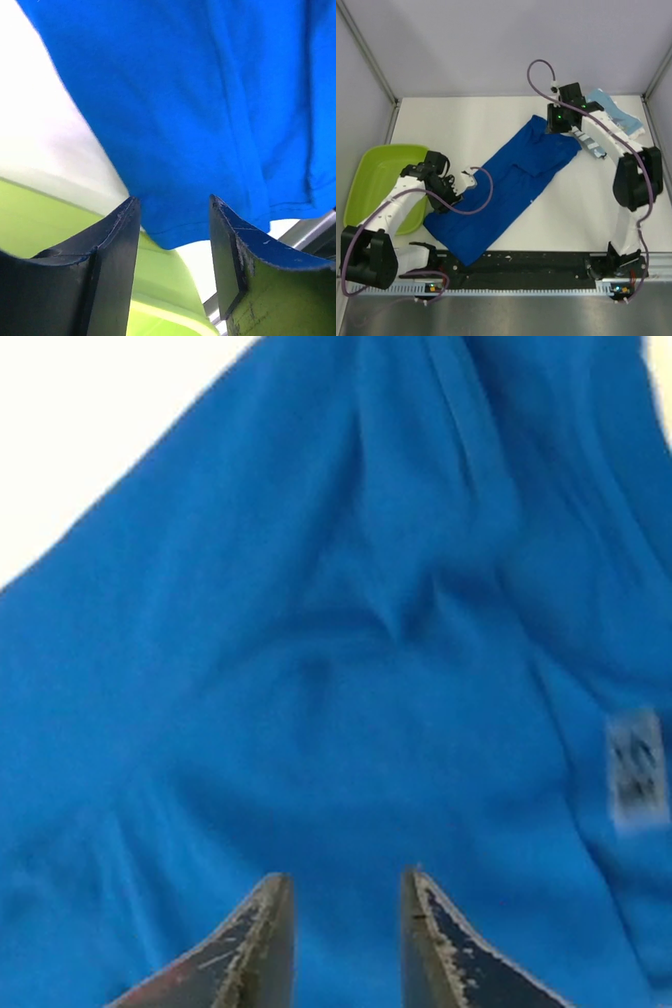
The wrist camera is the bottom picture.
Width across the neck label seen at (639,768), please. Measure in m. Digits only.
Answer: 0.016
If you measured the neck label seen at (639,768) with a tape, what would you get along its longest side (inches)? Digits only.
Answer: 1.4
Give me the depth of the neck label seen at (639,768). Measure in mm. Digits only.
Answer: 242
